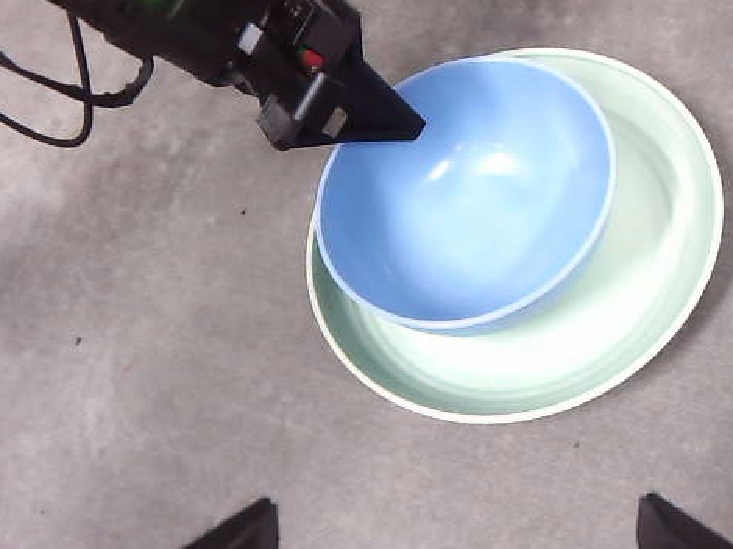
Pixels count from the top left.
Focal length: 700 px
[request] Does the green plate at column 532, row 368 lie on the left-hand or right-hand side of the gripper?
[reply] Right for the green plate at column 532, row 368.
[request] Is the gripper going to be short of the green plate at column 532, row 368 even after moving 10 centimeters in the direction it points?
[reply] yes
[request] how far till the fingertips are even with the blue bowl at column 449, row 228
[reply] 25.6 centimeters along the approach axis.
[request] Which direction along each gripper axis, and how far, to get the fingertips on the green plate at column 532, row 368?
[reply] It's 3.4 centimeters right, 5.3 centimeters down and 19.4 centimeters forward in the gripper's frame.
